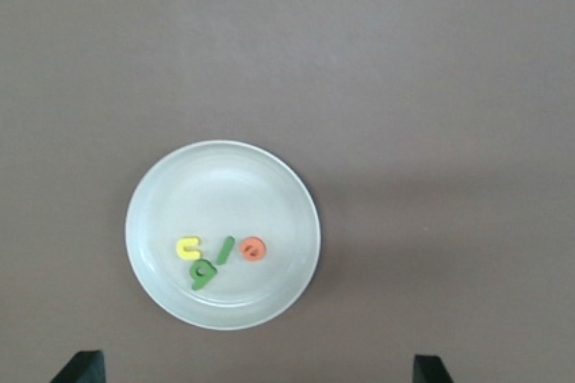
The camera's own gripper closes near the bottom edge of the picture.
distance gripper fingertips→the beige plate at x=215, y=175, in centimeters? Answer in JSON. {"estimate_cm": 39.3}
